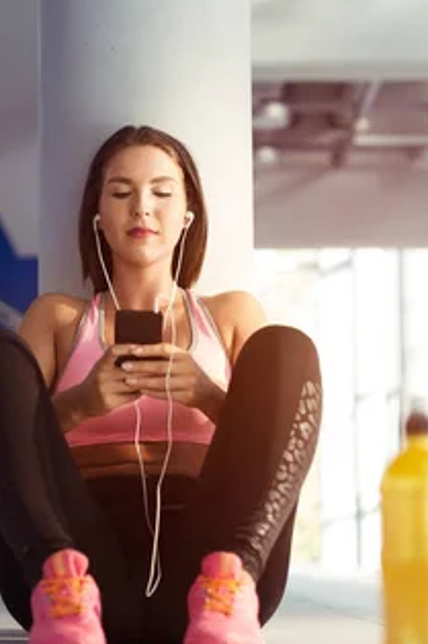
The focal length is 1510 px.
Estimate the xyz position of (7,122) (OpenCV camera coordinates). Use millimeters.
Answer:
(-934, -901, 6840)

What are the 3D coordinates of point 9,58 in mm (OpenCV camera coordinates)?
(-821, -1055, 6078)

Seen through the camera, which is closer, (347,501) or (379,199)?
(379,199)

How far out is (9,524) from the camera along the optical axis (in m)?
1.68

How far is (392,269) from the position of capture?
11833mm

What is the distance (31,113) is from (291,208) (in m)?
2.55

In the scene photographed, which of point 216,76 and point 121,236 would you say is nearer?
point 121,236

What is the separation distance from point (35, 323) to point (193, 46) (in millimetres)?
740

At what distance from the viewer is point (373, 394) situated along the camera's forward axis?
12157 mm

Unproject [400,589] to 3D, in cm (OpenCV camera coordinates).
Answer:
(15, 21, 118)

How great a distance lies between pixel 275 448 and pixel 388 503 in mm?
528

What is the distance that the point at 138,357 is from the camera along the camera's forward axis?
195cm

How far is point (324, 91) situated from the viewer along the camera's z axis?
778 centimetres

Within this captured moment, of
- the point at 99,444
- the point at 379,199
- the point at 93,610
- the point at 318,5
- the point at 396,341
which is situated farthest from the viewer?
the point at 396,341

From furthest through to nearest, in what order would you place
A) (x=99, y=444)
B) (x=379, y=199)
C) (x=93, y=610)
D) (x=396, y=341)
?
1. (x=396, y=341)
2. (x=379, y=199)
3. (x=99, y=444)
4. (x=93, y=610)

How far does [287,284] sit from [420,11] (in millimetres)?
8224

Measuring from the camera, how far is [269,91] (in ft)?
25.3

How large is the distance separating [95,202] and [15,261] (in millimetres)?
8874

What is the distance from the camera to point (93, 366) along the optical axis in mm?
1996

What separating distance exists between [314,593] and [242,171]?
2.17 m

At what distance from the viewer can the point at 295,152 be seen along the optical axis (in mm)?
8547

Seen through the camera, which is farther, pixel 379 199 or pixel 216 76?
pixel 379 199

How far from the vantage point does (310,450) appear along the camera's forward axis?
173 cm
